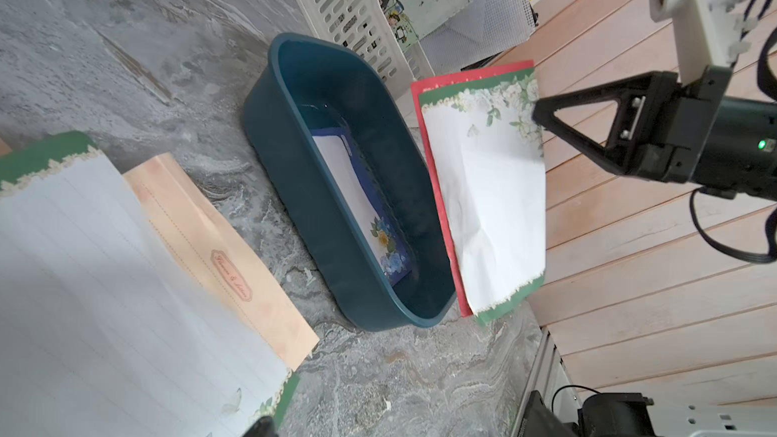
> does the gripper need to shift left to line up with the dark teal storage box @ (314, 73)
Yes.
> Determine if the end effector, advanced 5.6 cm along its pointing direction, would still be short of the stationery paper sheet @ (104, 380).
No.
> According to the camera on the gripper, do we move up or down to point at the dark teal storage box?
Direction: up.
> how much further forward from fingertips to the dark teal storage box
[cm]
Around 28 cm to go.
